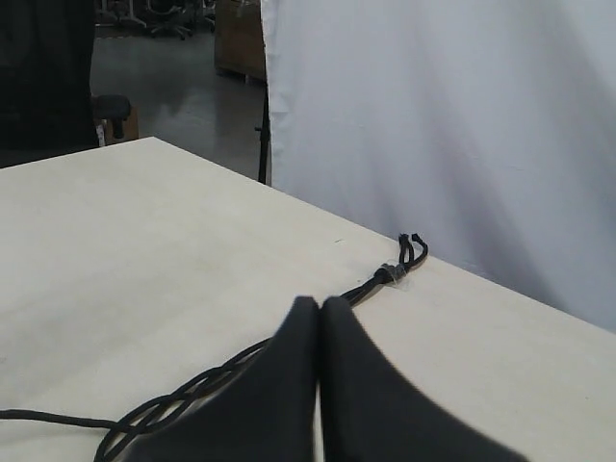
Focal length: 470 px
From the camera, how far is the dim grey floor seen at 173,78, in m? Number only.
4.57
